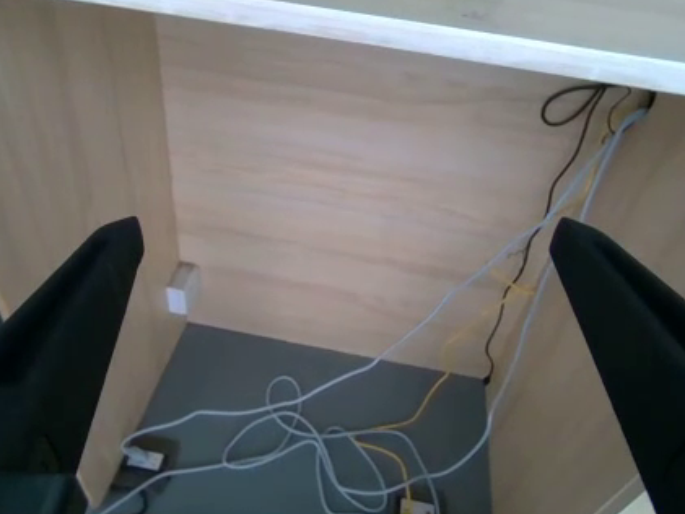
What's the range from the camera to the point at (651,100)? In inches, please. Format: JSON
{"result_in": 31.8}
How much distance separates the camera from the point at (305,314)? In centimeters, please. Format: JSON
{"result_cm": 125.8}
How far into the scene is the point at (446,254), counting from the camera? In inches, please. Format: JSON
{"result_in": 42.6}
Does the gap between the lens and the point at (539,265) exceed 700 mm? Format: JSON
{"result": true}
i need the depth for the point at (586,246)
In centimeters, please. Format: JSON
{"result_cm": 12.5}
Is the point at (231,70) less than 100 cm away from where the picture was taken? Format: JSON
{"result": true}
